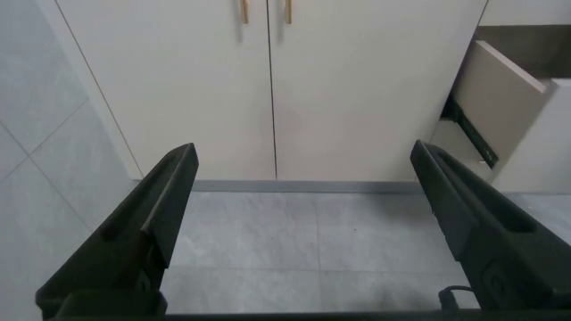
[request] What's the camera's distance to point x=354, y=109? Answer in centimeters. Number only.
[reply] 70.0
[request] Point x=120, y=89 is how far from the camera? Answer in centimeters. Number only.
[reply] 67.2
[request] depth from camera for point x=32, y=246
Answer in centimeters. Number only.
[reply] 55.1
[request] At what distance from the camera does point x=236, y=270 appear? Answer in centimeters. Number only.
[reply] 77.9
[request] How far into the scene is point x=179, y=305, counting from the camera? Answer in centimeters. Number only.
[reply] 70.3
